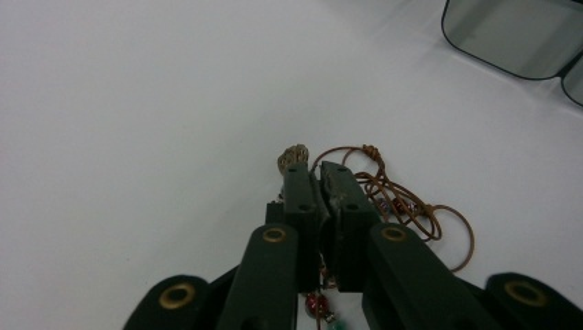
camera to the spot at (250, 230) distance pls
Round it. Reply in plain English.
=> The range from the camera to the spot at (250, 230) is 15 cm.
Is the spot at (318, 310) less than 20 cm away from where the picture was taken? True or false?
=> True.
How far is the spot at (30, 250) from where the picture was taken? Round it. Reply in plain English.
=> Looking through the camera, the spot at (30, 250) is about 17 cm away.
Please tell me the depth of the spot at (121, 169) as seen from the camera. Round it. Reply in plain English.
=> The camera is separated from the spot at (121, 169) by 18 cm.
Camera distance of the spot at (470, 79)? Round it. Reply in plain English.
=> The range from the camera to the spot at (470, 79) is 16 cm.
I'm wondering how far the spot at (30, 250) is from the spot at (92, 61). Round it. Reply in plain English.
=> Measured in 3D, the distance from the spot at (92, 61) to the spot at (30, 250) is 15 cm.
